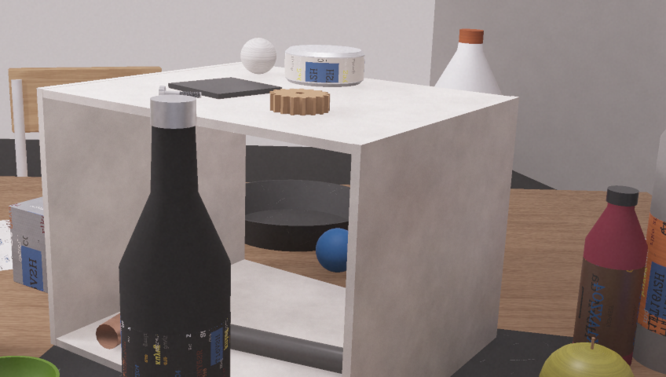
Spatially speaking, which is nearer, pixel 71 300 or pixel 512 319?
pixel 71 300

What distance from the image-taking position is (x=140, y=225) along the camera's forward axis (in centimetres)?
56.9

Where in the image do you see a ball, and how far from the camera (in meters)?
(333, 250), 1.072 meters

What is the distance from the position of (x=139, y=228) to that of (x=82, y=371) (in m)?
0.314

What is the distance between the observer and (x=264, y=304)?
3.199ft

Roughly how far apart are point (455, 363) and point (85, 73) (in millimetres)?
1845

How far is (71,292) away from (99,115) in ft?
0.605

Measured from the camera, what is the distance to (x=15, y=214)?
1.003 meters

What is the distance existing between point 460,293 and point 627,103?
11.535ft

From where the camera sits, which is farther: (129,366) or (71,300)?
(71,300)

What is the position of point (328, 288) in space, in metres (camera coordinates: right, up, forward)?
(-0.005, -0.120, 1.028)

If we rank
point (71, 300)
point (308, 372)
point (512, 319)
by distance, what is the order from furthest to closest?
point (512, 319) → point (71, 300) → point (308, 372)

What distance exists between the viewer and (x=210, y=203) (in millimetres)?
1038

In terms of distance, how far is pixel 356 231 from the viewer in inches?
24.99

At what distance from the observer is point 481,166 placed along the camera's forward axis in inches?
31.98

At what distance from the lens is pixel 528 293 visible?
41.65 inches

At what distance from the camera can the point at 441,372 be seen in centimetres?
82.0

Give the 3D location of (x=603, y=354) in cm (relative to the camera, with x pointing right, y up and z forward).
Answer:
(23.1, -14.2, 72.9)
